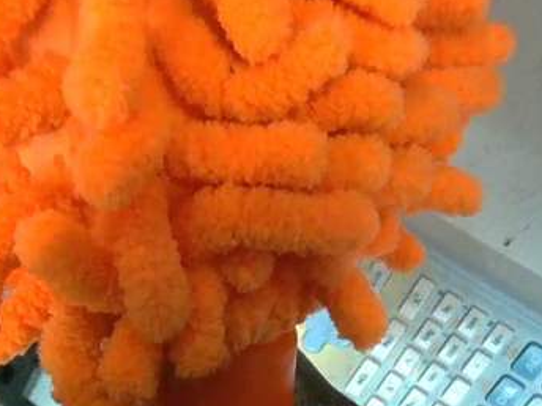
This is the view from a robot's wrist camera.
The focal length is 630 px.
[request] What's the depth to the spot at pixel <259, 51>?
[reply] 0.072 meters
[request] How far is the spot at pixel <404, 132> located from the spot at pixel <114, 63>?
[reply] 0.039 meters
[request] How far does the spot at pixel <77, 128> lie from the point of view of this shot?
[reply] 0.073 meters
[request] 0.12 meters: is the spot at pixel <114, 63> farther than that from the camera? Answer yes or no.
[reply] no
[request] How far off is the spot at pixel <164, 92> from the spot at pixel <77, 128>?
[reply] 0.011 meters
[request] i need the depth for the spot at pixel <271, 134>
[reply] 0.075 meters
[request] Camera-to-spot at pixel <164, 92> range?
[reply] 0.074 meters
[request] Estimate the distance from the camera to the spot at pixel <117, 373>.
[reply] 0.072 meters
